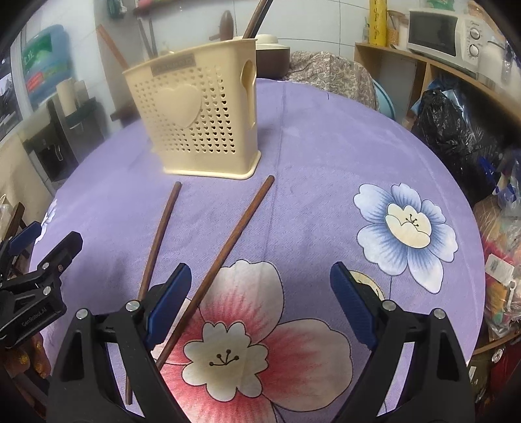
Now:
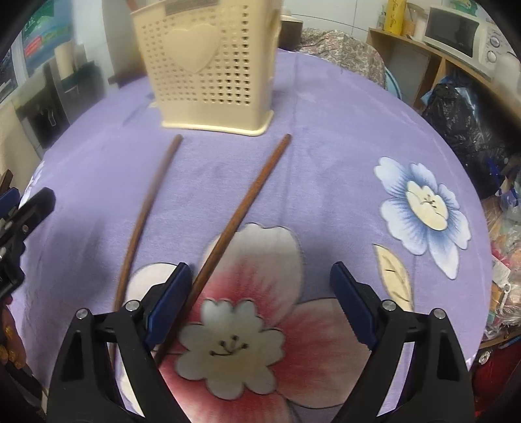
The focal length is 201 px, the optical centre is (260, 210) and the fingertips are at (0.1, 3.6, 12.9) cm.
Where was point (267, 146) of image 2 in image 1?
[254, 188]
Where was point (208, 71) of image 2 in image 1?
[196, 126]
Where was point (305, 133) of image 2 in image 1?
[289, 171]
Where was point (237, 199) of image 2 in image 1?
[227, 240]
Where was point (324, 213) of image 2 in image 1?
[302, 247]
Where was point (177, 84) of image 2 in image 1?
[172, 137]
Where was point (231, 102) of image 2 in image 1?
[220, 151]
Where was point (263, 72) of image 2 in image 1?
[244, 122]
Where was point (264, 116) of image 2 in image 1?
[252, 159]
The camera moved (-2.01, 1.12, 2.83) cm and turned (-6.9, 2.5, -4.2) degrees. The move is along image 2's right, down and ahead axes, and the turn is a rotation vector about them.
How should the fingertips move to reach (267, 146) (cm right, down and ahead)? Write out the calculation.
Same point in image 1: (254, 188)
Lens distortion: small
Corrected for the turn = (254, 188) rotated by (6.9, -2.5, 4.2) degrees = (248, 162)
Shift in x = 248 - 267 = -19 px
Pixels from centre = 248 - 260 = -12 px
Depth = (focal length × move right - pixels from centre × move ahead) / shift = (201 × (-2.01) - (-12) × 2.83) / (-19) = (-404.01 - (-33.96)) / (-19) = -370.05 / (-19) = 19.5 cm
Right of the camera ≈ 0.7 cm
Down from the camera ≈ -6.4 cm
Offset = (right, down, depth) - fingertips = (0.7, -6.4, 19.5) - (0.1, 3.6, 12.9) = (0.6, -10.0, 6.6) cm
Between the fingers? no
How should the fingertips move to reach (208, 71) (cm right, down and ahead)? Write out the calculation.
Same point in image 1: (196, 126)
Lens distortion: too large to triangulate
Estimated depth ≈ 14.5 cm
Right of the camera ≈ -4.7 cm
Down from the camera ≈ -12.5 cm
Offset = (right, down, depth) - fingertips = (-4.7, -12.5, 14.5) - (0.1, 3.6, 12.9) = (-4.8, -16.1, 1.6) cm
Between the fingers? no
